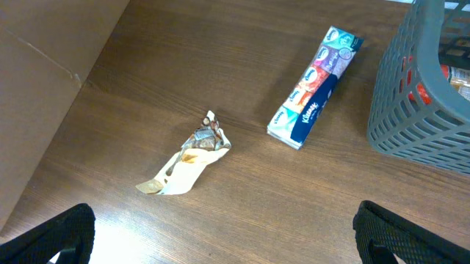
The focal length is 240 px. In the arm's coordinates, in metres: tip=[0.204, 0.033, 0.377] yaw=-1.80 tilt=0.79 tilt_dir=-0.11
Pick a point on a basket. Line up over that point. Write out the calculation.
Basket: at (418, 129)
Going straight down, the gripper lands at: (258, 213)
Error right in the picture: about 0.205 m
Error up in the picture: about 0.100 m
Picture right, in the arm's axes = (cos(yaw), sin(yaw)) = (cos(-1.80), sin(-1.80)) = (-0.227, -0.974)
Picture up, in the arm's axes = (-sin(yaw), cos(yaw)) = (0.974, -0.227)
Move = error right * picture right + error up * picture up = 0.205 * (-0.227, -0.974) + 0.100 * (0.974, -0.227) = (0.051, -0.222) m
New position = tip + move = (0.204, 0.033) + (0.051, -0.222) = (0.255, -0.189) m
Distance to move = sqrt(0.051^2 + (-0.222)^2) = 0.228 m
Already lined up (within 0.02 m)? 0.228 >= 0.02, so no
